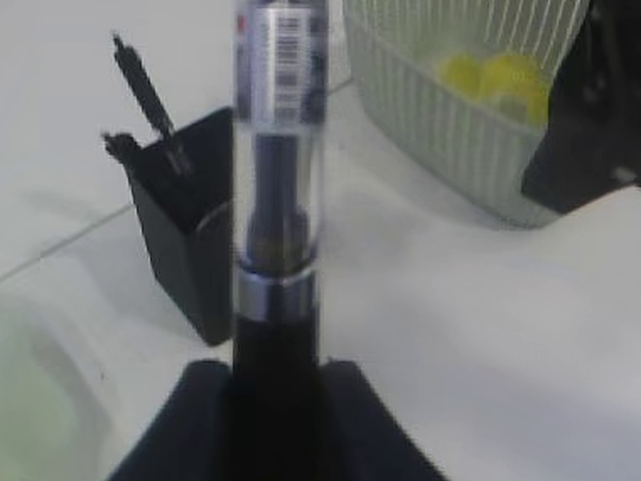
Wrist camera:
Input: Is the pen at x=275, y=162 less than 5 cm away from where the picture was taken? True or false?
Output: false
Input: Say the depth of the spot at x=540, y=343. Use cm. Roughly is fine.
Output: about 50 cm
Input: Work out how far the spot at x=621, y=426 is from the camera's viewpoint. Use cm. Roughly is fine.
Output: about 47 cm
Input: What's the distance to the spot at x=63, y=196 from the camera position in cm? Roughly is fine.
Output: about 59 cm
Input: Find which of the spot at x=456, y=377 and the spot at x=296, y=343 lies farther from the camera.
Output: the spot at x=456, y=377
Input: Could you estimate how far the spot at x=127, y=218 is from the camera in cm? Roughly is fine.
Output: about 57 cm
